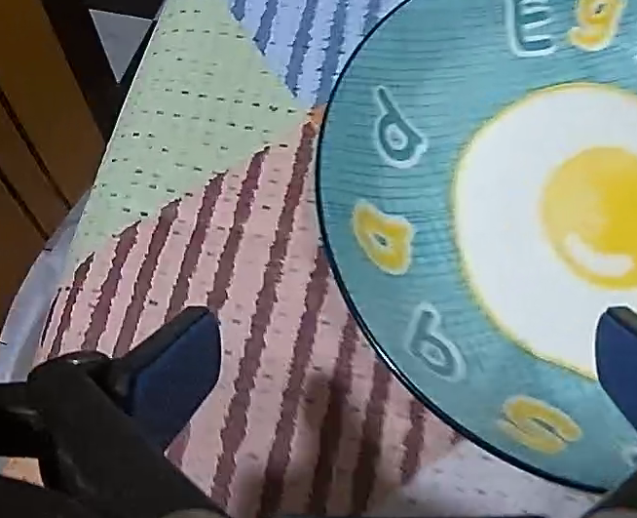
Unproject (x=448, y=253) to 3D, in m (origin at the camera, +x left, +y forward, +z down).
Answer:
(-0.041, 0.228, -0.002)

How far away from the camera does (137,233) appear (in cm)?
24.0

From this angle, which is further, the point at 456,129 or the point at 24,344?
the point at 24,344

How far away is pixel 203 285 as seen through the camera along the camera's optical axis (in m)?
0.232

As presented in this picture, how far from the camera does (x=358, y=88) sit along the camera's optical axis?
0.756 feet

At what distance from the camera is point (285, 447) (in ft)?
0.693

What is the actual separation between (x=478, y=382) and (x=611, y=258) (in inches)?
2.61

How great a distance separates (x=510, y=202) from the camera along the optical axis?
0.236 m

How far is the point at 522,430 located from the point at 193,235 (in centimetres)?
12.2

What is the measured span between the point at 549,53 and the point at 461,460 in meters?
0.155

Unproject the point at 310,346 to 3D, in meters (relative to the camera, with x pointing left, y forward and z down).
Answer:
(0.003, 0.224, 0.027)

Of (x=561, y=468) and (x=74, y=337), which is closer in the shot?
(x=561, y=468)

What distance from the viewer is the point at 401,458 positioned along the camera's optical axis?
0.686 ft

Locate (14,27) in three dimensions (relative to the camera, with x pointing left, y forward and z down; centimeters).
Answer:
(19.8, 41.8, -13.9)

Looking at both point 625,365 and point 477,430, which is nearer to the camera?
point 625,365

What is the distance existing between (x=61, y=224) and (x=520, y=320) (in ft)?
1.387

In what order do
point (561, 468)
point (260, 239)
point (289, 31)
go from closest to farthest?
point (561, 468) < point (260, 239) < point (289, 31)

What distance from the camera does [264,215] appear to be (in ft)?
0.800

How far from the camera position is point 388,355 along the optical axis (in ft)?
0.611

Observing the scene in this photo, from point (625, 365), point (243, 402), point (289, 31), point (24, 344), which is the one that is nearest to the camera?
point (625, 365)

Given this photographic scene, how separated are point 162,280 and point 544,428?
12.6 cm

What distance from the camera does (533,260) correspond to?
227 mm

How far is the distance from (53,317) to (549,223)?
0.169 metres
